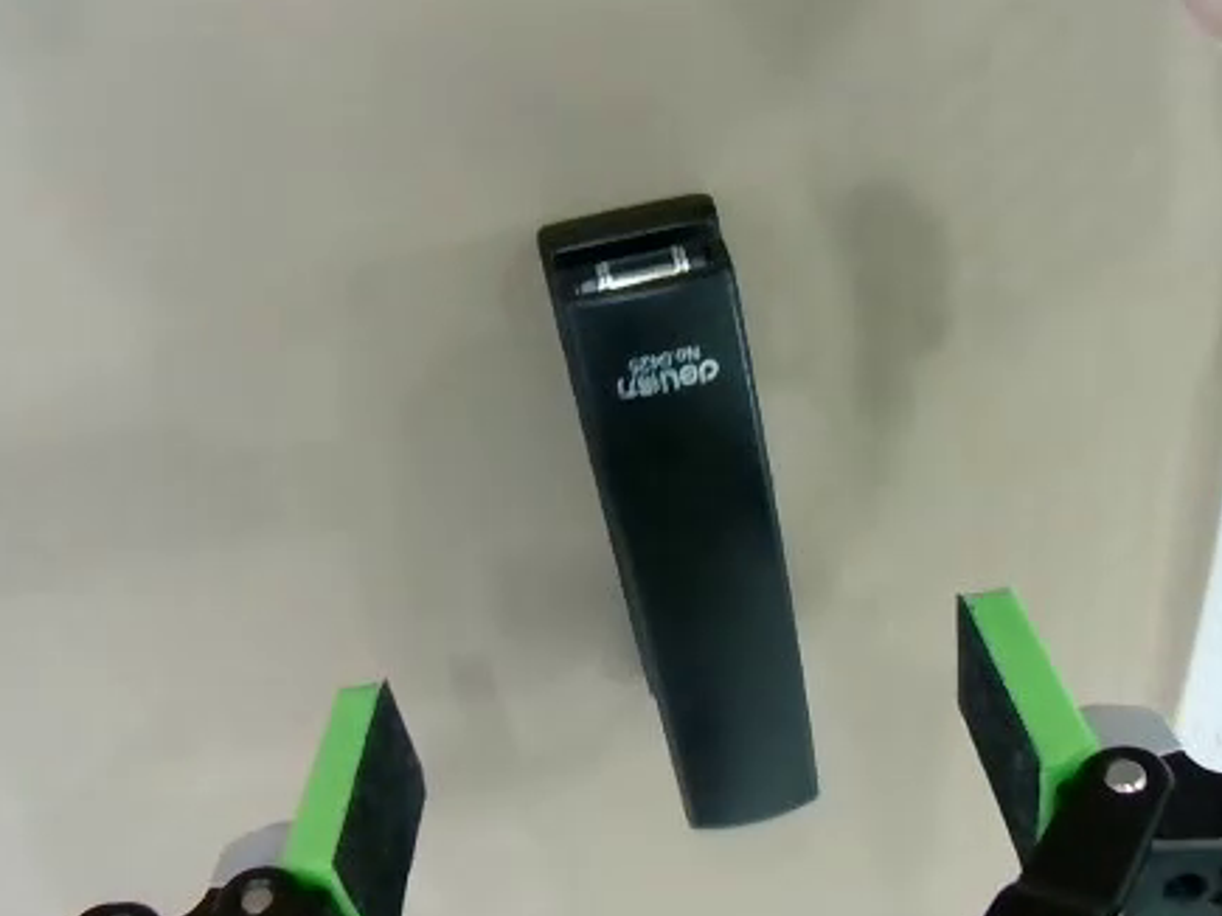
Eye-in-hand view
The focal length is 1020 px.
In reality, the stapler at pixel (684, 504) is 1.1 inches wide.
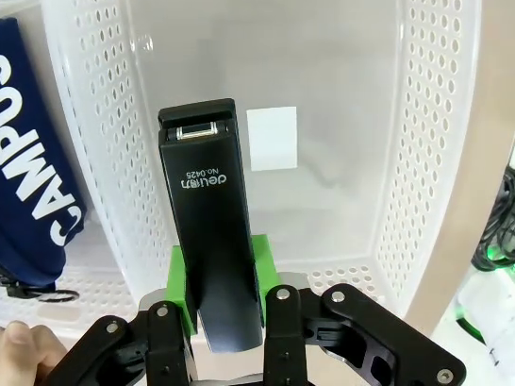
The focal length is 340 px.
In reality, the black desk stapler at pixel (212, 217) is 1.0 inches wide.
